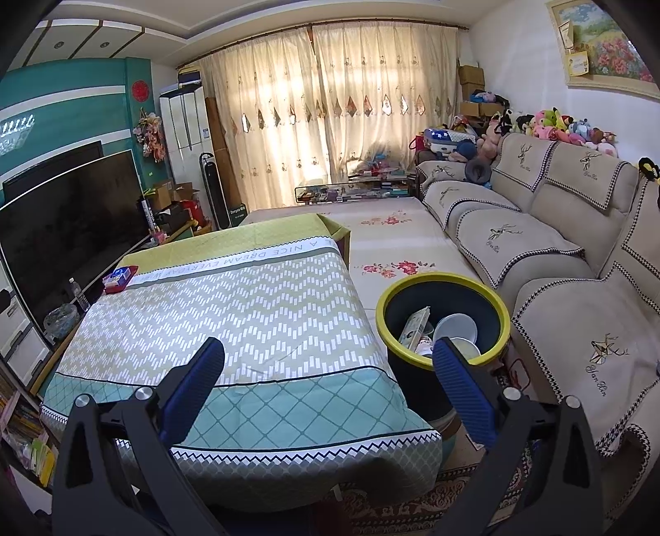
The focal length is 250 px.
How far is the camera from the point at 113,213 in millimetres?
1474

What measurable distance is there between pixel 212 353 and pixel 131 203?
236.4 centimetres

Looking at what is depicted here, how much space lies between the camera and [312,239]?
553mm

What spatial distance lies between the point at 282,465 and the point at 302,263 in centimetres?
35.7

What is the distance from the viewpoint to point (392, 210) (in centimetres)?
217.7

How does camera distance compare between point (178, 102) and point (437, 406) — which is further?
point (178, 102)

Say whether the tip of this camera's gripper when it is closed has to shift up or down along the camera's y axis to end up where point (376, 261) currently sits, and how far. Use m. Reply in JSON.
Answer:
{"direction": "up", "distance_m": 0.084}

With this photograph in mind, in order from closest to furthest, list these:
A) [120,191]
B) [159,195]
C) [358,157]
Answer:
[120,191]
[159,195]
[358,157]

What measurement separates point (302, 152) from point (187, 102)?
4.893ft

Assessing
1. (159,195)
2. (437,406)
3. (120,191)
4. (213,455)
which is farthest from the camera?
(159,195)

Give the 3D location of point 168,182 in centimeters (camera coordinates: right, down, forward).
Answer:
(-152.3, -82.7, 196.7)

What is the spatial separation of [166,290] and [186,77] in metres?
2.768

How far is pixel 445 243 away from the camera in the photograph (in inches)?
61.34

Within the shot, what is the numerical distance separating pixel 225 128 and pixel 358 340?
3.134 metres

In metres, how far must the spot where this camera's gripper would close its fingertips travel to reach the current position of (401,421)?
0.161

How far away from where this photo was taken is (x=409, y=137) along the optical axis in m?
2.516

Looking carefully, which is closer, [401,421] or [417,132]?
[401,421]

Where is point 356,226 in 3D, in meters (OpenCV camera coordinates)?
(0.222, -0.340, 1.959)

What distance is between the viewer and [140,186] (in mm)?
1735

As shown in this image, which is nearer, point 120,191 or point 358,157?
point 120,191

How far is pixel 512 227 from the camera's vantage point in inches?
39.43

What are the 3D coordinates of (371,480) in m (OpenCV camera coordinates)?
(0.043, 0.211, 0.186)

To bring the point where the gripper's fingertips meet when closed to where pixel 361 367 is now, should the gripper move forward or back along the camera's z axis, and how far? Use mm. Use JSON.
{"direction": "forward", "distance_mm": 138}

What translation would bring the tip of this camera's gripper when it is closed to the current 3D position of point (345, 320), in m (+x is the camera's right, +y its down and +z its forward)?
(0.022, 0.032, 0.207)

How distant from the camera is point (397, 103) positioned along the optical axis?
231.0 centimetres

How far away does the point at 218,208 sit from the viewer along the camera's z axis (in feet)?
8.185

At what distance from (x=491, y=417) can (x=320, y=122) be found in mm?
3056
